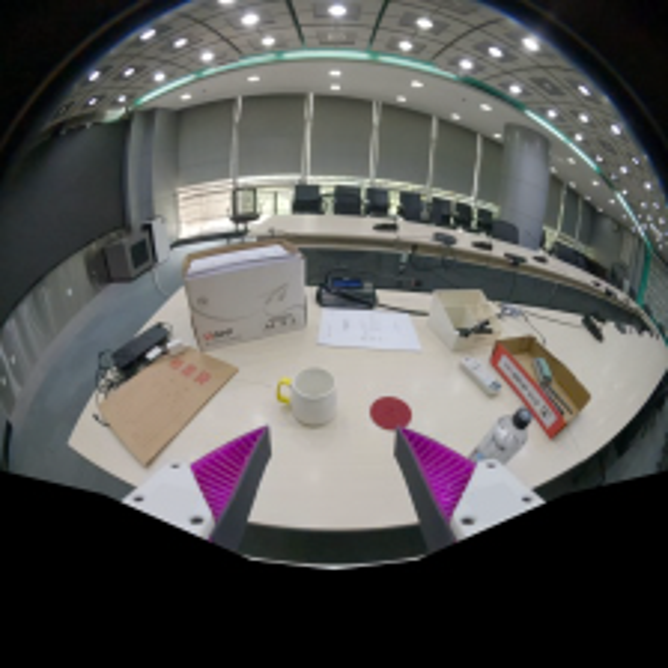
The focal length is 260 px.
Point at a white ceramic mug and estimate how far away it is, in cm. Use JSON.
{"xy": [311, 401], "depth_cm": 45.4}
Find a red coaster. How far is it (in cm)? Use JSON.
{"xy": [392, 413], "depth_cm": 52.8}
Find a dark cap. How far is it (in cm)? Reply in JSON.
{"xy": [523, 418], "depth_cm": 28.1}
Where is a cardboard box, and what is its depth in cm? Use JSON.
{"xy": [451, 308], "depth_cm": 76.9}
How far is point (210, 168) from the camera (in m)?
3.849
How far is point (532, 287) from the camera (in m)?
2.418
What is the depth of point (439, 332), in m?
0.771
